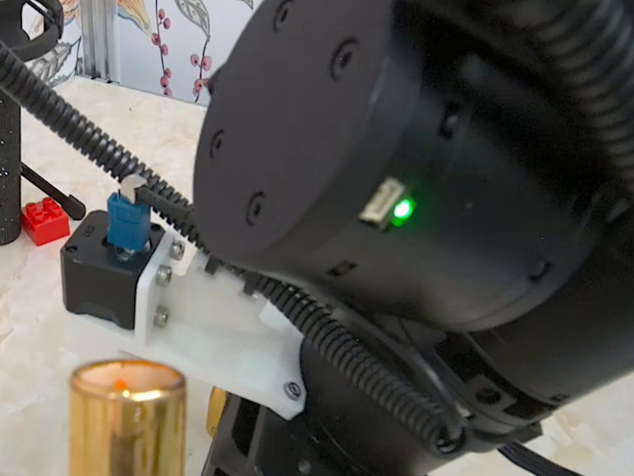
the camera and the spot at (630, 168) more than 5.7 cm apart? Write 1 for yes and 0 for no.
1
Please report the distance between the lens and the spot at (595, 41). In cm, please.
8.5 cm
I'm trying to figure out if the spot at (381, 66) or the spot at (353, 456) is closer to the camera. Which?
the spot at (381, 66)
